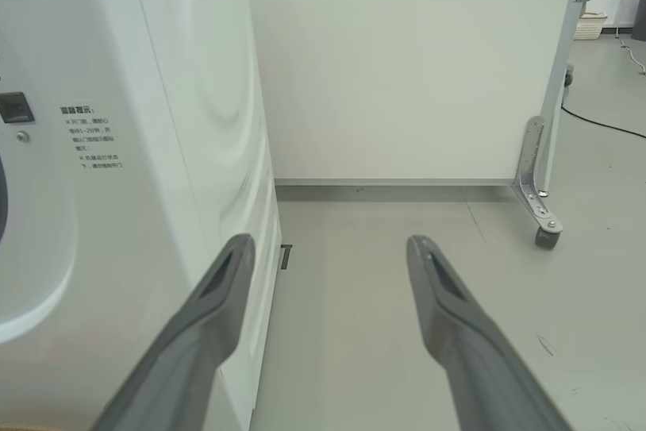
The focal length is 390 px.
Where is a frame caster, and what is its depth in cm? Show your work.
Pixel: (549, 228)
Opposite edges: (525, 133), (544, 247)
Size in pixels = sqrt((544 - 525)^2 + (247 - 133)^2) = 116 px
Actual size ≈ 25.4 cm
Depth = focal length * actual size / size in pixels = 390 * 25.4 / 116 = 85.4 cm
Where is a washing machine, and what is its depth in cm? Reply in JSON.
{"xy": [41, 172], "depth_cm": 28.8}
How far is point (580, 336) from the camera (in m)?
0.62
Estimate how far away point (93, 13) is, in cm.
21.4
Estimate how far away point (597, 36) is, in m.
2.46
